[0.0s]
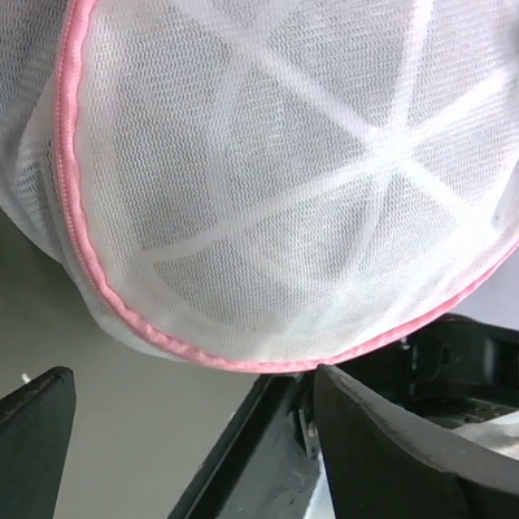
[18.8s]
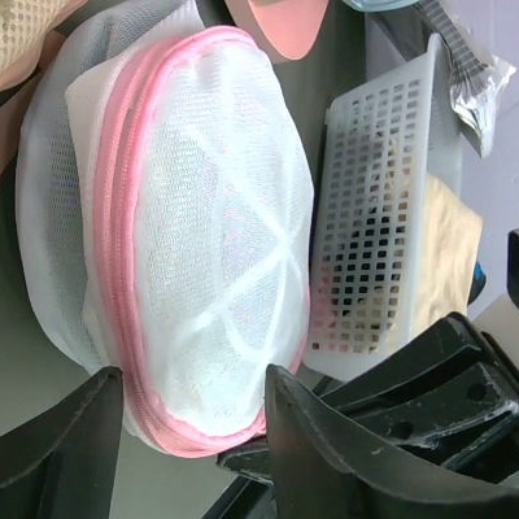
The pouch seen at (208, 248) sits 5 cm from the gripper's fingertips.
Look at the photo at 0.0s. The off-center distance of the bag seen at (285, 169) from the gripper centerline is 2 cm right.
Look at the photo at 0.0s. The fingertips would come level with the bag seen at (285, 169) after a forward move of 3 cm.
